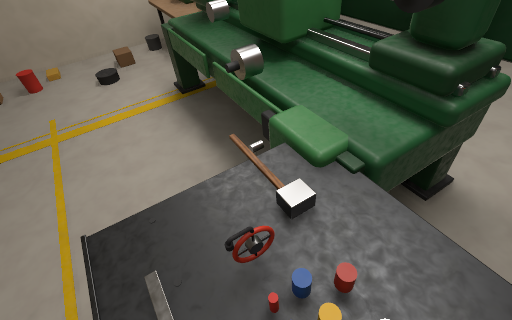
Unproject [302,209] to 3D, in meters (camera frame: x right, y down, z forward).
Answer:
(0.207, 0.221, 1.248)

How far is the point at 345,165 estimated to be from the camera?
1.443 meters

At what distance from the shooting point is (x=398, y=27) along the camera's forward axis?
2.010 m

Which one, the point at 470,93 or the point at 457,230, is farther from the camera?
the point at 457,230

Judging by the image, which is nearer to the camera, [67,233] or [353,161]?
[353,161]

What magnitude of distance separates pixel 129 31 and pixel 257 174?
5.222 metres

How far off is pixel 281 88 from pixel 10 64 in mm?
5211

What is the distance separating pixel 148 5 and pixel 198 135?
3.651 meters

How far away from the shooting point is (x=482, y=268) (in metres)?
1.024

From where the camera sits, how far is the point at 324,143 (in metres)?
1.492

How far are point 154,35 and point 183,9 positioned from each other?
126.5 centimetres

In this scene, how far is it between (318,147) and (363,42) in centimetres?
109.1

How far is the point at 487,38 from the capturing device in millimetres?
1591

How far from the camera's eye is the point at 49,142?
130.30 inches

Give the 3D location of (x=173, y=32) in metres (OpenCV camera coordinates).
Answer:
(-0.959, -1.482, 3.255)

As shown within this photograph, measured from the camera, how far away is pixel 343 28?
87.48 inches

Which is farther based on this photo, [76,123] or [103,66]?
[103,66]

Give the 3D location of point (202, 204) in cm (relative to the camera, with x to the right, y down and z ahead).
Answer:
(-26.0, 21.6, 136.1)

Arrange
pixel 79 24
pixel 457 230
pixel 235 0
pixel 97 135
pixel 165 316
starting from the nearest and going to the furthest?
pixel 165 316 → pixel 457 230 → pixel 235 0 → pixel 97 135 → pixel 79 24

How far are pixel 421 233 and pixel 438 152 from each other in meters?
0.778

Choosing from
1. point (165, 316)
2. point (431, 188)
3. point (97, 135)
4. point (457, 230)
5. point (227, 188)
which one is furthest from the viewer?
point (97, 135)

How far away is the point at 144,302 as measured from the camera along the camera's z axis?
1.041 meters

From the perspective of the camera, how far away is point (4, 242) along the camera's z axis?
7.570ft
